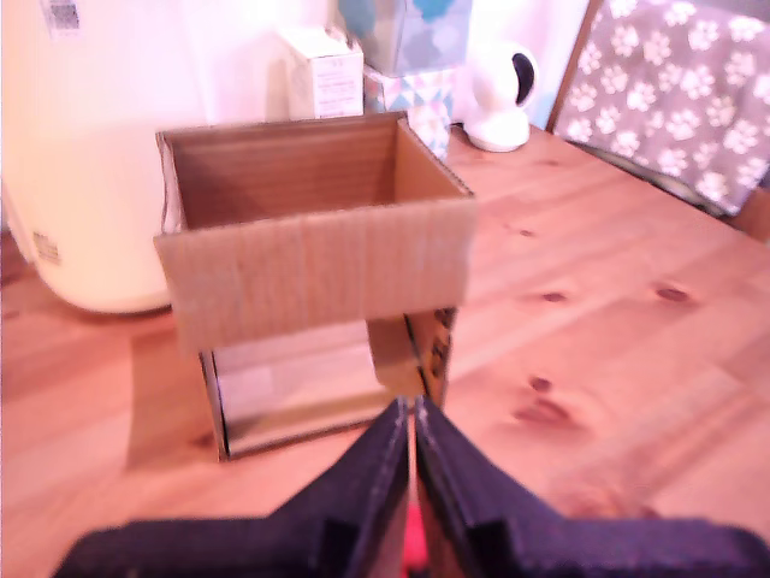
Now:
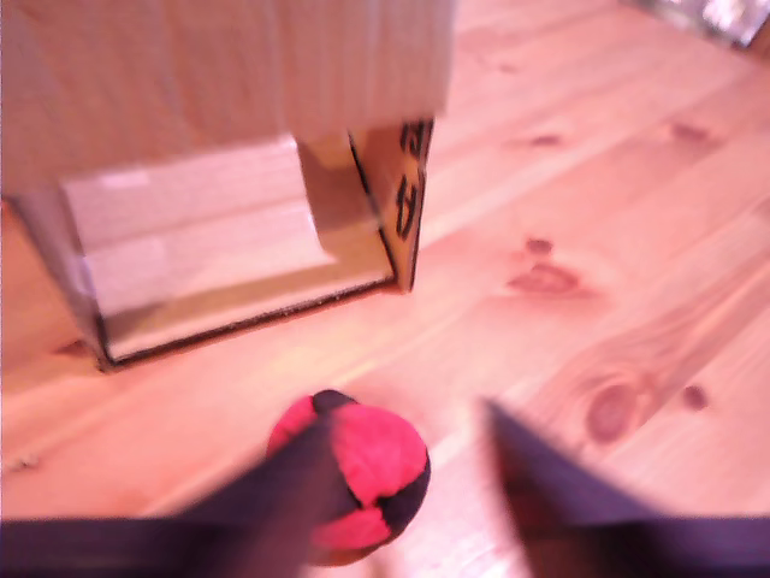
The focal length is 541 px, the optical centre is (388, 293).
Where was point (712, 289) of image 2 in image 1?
[675, 430]
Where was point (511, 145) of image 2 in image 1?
[526, 298]
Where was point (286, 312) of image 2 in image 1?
[348, 425]
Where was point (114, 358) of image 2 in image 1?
[230, 451]
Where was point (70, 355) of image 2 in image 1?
[199, 447]
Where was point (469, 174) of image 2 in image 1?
[491, 321]
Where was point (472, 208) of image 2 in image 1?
[491, 350]
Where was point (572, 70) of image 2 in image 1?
[580, 236]
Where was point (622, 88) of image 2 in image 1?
[620, 253]
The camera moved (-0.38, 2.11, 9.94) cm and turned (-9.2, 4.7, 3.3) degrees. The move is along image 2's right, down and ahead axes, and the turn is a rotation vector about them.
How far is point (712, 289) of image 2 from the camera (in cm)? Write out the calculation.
In image 1: (675, 430)
Lens distortion: small
Corrected for the turn = (675, 430) rotated by (9.2, -4.7, -3.3) degrees = (619, 323)
Shift in x = 619 − 712 = -93 px
Pixels from centre = 619 − 388 = 231 px
Depth = (focal length × move right − pixels from centre × move ahead) ÷ shift = (541 × (-0.38) − 231 × 9.94) ÷ (-93) = (-205.58 − 2296.14) ÷ (-93) = -2501.72 ÷ (-93) = 26.9 cm
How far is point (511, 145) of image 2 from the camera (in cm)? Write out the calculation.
In image 1: (526, 298)
Lens distortion: small
Corrected for the turn = (526, 298) rotated by (9.2, -4.7, -3.3) degrees = (479, 204)
Shift in y = 204 − 145 = 59 px
Pixels from centre = 204 − 293 = -89 px
Depth = (focal length × move down − pixels from centre × move ahead) ÷ shift = (541 × 2.11 − (-89) × 9.94) ÷ 59 = (1141.51 − (-884.66)) ÷ 59 = 2026.17 ÷ 59 = 34.3 cm
